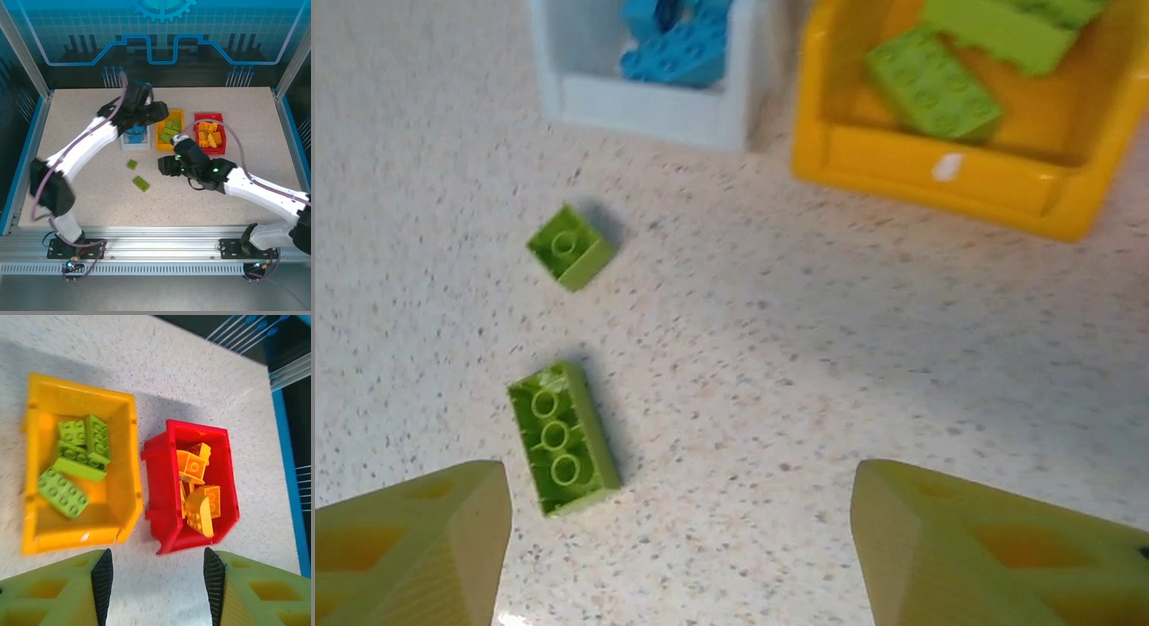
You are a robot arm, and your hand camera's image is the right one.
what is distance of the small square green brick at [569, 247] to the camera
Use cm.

About 31.0 cm.

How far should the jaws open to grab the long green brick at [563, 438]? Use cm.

Roughly 3.7 cm.

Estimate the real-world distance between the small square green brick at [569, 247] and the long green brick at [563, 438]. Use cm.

They're about 9.7 cm apart.

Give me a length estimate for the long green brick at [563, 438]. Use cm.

I make the long green brick at [563, 438] about 6.3 cm.

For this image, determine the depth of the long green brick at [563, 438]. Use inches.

Estimated at 10.8 in.

